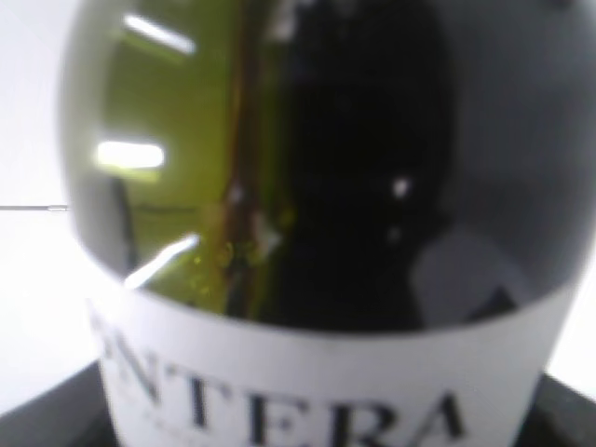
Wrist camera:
1. State how much farther from the camera the point at (576, 362) is than the point at (89, 415).
Options: 3.6 centimetres | 15.3 centimetres | 9.4 centimetres | 5.8 centimetres
9.4 centimetres
